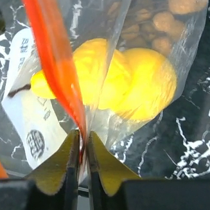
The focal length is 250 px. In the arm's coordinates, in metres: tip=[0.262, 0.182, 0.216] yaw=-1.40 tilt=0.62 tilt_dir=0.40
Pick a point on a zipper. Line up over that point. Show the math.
Zipper: at (42, 31)
Where the gripper would land: (108, 78)
Error right in the image ≈ -0.013 m
Error up in the image ≈ 0.060 m
Image right, in the arm's axes = (cos(yaw), sin(yaw)) = (cos(-1.40), sin(-1.40)) = (0.170, -0.985)
Image up, in the arm's axes = (-sin(yaw), cos(yaw)) = (0.985, 0.170)
Move = error right · image right + error up · image up = -0.013 · (0.170, -0.985) + 0.060 · (0.985, 0.170) = (0.057, 0.023) m
Target = tip + move = (0.262, 0.182) + (0.057, 0.023) = (0.319, 0.205) m
Distance to move = √(0.057² + 0.023²) = 0.061 m
Already lined up (within 0.02 m)? 0.061 ≥ 0.02, so no
